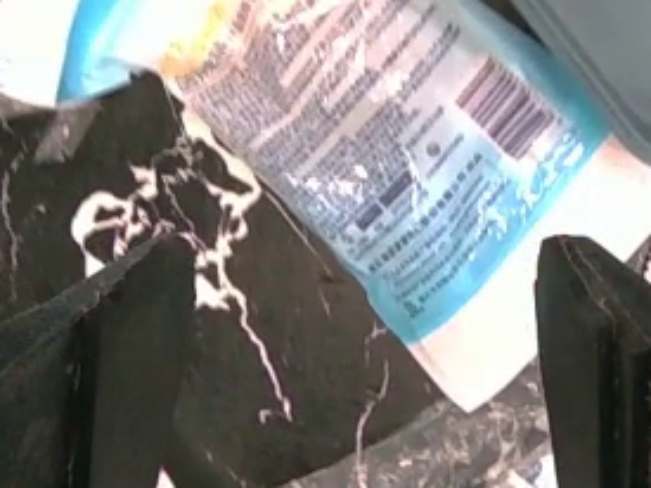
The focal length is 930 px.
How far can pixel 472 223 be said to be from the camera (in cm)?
24.7

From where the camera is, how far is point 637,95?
241mm

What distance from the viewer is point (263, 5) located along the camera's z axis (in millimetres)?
234

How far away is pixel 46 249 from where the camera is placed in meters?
0.300

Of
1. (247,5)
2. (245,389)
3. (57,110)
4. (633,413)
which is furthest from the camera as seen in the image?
(245,389)

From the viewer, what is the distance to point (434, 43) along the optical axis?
235 millimetres

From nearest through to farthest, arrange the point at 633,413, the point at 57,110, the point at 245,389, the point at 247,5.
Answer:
the point at 633,413
the point at 247,5
the point at 57,110
the point at 245,389

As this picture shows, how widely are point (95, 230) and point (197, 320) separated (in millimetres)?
42

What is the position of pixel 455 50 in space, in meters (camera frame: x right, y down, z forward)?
(0.034, -0.050, 0.236)

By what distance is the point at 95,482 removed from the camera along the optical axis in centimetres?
10.5

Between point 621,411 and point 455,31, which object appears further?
point 455,31

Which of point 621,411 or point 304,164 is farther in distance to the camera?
point 304,164

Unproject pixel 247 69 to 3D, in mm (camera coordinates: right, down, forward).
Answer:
(-20, -46, 247)

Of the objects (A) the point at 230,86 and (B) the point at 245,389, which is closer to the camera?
(A) the point at 230,86

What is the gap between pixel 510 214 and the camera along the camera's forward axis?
24.8cm

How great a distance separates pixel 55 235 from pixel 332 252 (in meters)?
0.088

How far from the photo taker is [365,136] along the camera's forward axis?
24.1 cm

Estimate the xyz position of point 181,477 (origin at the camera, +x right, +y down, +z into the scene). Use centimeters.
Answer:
(-4.6, 7.4, 31.6)

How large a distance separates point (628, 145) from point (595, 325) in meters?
0.126

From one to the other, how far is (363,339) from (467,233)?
56mm

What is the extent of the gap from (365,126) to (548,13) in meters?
0.057

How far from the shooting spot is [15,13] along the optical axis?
247mm

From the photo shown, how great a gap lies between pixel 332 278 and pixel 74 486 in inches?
7.31
